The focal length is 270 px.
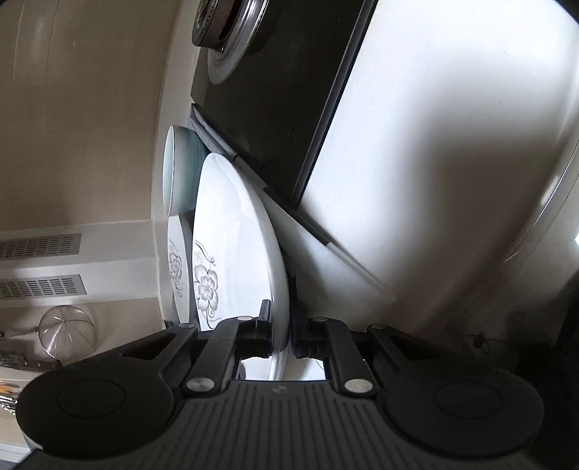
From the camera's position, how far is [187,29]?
1.286 ft

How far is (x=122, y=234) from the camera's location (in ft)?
2.041

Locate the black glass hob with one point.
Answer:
(274, 90)

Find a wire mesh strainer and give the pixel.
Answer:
(67, 334)

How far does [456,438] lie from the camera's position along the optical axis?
0.033 meters

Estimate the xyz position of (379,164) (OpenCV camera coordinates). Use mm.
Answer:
(42, -32, 106)

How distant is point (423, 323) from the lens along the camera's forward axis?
3.63 inches

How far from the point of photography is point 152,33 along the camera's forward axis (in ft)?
1.246

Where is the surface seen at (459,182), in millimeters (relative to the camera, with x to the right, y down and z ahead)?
(61, -20, 77)

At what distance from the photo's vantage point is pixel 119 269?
575 mm

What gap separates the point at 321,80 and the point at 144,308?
0.703 m

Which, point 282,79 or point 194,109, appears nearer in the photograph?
point 282,79

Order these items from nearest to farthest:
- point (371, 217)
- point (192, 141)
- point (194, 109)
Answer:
point (371, 217)
point (192, 141)
point (194, 109)

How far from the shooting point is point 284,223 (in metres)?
0.163

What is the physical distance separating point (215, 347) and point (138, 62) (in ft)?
1.939

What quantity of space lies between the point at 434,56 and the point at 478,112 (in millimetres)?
30

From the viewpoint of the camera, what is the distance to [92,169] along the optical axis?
0.517 m

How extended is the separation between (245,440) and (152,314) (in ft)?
2.325

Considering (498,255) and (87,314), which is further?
(87,314)
